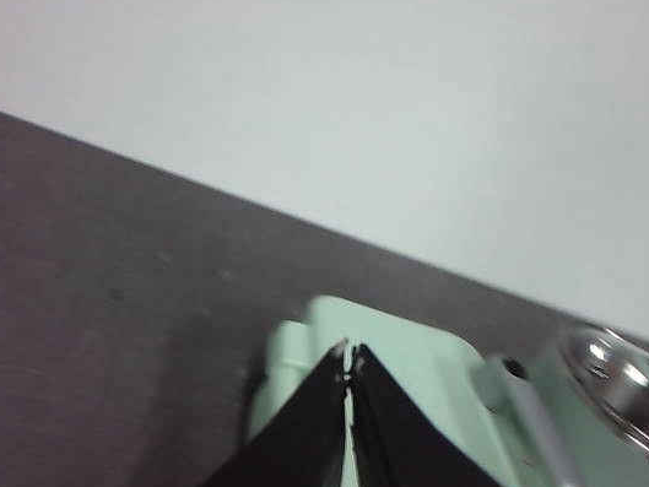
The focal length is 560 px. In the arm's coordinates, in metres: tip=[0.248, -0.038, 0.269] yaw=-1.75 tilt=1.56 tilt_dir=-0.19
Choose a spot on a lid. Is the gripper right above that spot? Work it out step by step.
Lid: at (647, 396)
Going straight down, the gripper lands: below the picture
Gap right in the picture ≈ 0.290 m
Gap up in the picture ≈ 0.249 m
Picture right, in the arm's axes = (cos(yaw), sin(yaw)) = (cos(-1.75), sin(-1.75)) = (-0.178, -0.984)
Picture up, in the arm's axes = (-sin(yaw), cos(yaw)) = (0.984, -0.178)
Move = gap right × picture right + gap up × picture up = 0.290 × (-0.178, -0.984) + 0.249 × (0.984, -0.178) = (0.193, -0.330) m
Goal = tip + move = (0.248, -0.038) + (0.193, -0.330) = (0.441, -0.368) m
Length of the move = √(0.193² + (-0.330)²) = 0.382 m
Lined up (within 0.02 m)? 0.382 ≥ 0.02, so no
